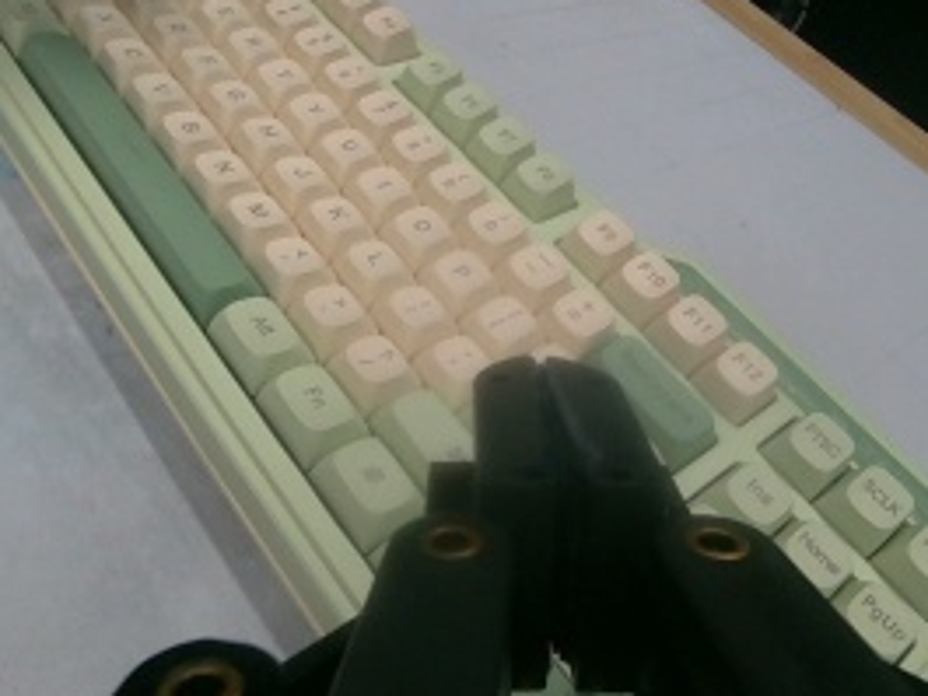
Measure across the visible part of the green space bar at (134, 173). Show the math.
True span: about 1.7 cm
Edge pixels: (109, 191), (161, 154)
Span in the image = sqrt((161 - 109)^2 + (191 - 154)^2) = 64 px
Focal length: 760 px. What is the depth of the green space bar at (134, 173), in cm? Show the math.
Distance = focal length * true span / span in the image = 760 * 1.7 / 64 = 20.2 cm
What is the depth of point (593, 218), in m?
0.225
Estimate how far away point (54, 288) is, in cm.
20.6
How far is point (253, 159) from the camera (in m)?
0.218
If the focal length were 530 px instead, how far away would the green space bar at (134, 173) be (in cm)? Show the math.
Distance = focal length * true span / span in the image = 530 * 1.7 / 64 = 14.1 cm
